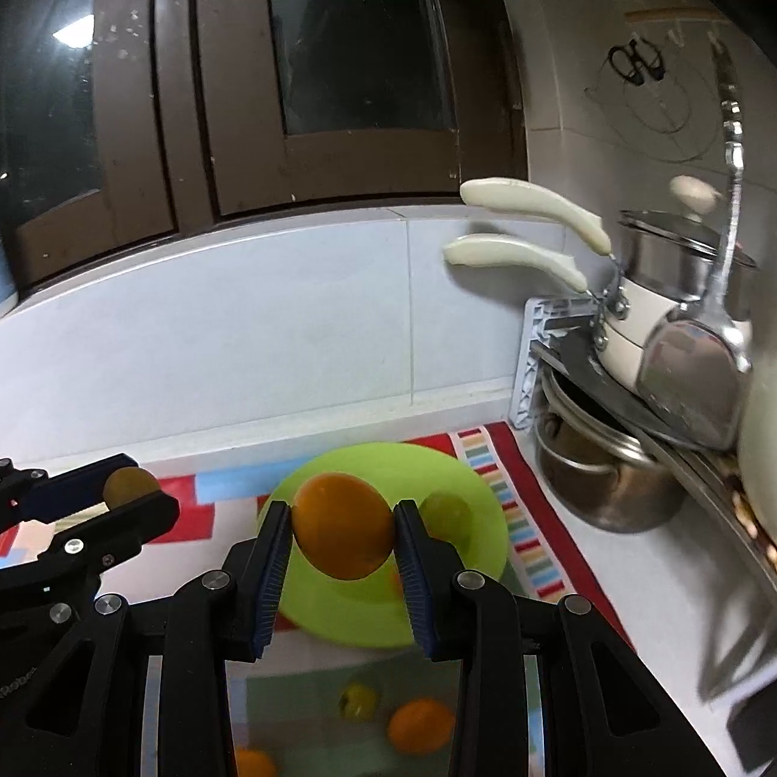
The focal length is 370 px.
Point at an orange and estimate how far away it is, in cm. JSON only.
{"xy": [341, 519], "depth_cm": 10.6}
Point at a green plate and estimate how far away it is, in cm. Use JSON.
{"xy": [361, 613], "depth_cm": 25.1}
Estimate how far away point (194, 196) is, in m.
0.307
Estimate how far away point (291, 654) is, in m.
0.234
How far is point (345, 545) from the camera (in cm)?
10.3
